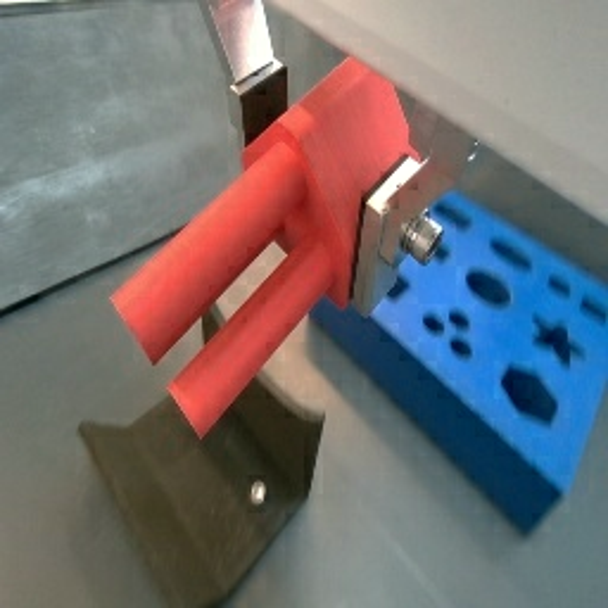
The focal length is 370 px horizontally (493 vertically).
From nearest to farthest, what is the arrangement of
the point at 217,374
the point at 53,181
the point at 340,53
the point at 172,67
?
the point at 217,374 → the point at 53,181 → the point at 172,67 → the point at 340,53

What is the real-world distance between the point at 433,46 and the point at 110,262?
1.265 ft

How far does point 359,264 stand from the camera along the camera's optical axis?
12.7cm

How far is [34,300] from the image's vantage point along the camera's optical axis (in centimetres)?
34.9

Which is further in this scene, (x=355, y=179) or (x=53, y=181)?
(x=53, y=181)

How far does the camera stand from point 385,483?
0.929 ft

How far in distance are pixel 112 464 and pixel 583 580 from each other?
32.5cm

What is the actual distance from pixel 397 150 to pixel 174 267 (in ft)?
0.267

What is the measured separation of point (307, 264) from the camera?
13.1cm

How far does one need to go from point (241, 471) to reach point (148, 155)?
0.294 m

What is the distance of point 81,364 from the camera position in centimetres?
31.3

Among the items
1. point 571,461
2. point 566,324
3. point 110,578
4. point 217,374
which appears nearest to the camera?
point 217,374

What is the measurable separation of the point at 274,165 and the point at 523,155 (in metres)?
0.072

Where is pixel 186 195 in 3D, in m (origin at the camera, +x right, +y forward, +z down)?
(-0.131, 0.438, -0.096)

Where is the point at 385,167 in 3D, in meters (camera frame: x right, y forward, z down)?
(0.031, 0.128, -0.035)

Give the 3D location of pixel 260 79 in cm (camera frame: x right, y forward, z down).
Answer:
(-1.5, 14.5, -6.6)

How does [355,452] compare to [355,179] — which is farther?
[355,452]

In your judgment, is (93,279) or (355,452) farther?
(93,279)

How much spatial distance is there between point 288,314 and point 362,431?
0.203 metres

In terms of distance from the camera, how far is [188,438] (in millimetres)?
278

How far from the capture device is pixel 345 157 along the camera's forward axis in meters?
0.121

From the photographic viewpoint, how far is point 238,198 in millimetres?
115

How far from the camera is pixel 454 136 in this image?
3.81 inches
